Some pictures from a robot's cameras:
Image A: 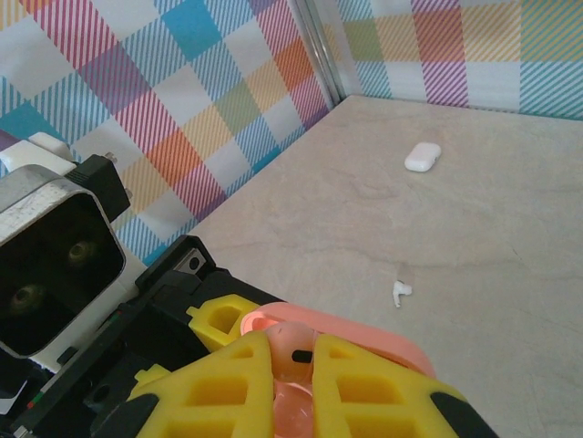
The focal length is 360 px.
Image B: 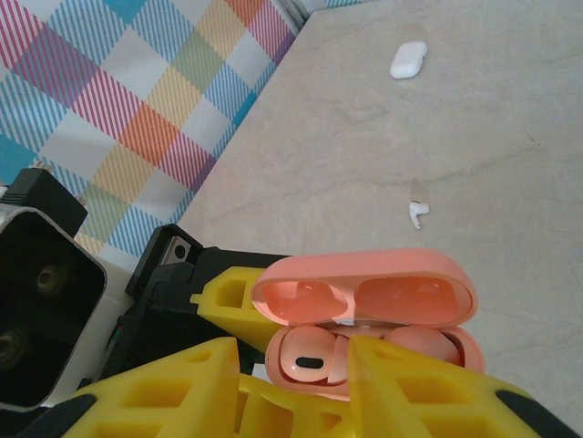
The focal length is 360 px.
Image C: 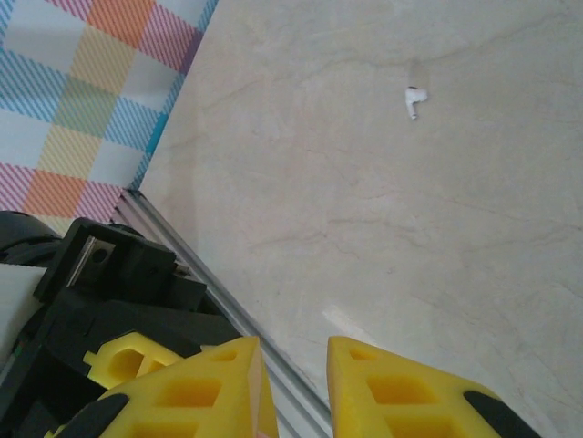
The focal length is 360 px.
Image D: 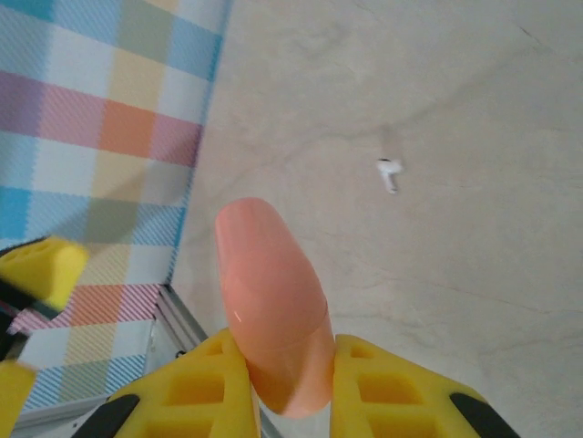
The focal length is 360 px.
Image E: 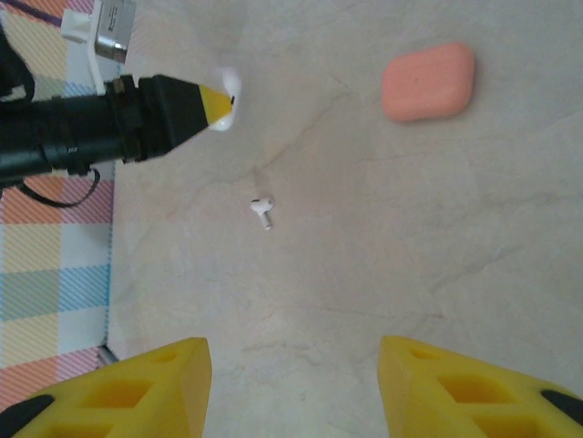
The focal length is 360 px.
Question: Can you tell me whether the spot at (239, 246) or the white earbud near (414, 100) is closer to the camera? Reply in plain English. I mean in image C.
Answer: It's the white earbud near (414, 100).

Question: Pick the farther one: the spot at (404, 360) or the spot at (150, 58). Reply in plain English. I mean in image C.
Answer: The spot at (150, 58) is further away.

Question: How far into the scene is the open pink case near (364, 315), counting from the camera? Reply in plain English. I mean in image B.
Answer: 98mm from the camera.

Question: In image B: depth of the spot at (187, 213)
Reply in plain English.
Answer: Its depth is about 699mm.

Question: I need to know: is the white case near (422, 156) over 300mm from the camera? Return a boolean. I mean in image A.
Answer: True

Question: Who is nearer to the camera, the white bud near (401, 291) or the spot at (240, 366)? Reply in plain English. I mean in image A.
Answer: The spot at (240, 366), by the look of it.

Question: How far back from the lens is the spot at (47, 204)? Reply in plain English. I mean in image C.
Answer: Maybe 659mm.

